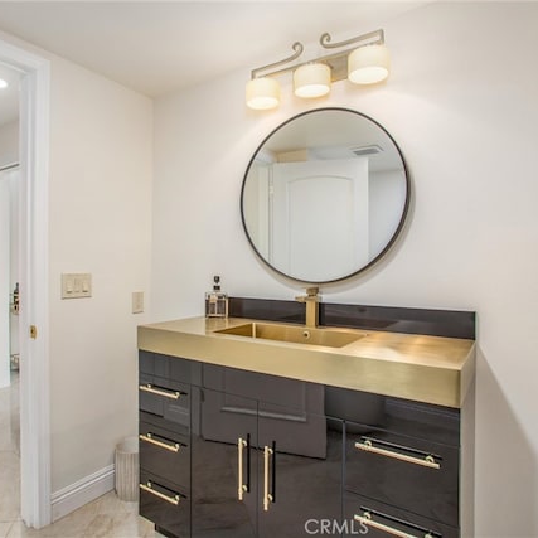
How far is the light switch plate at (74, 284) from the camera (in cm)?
194.1
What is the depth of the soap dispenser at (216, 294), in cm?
196.1
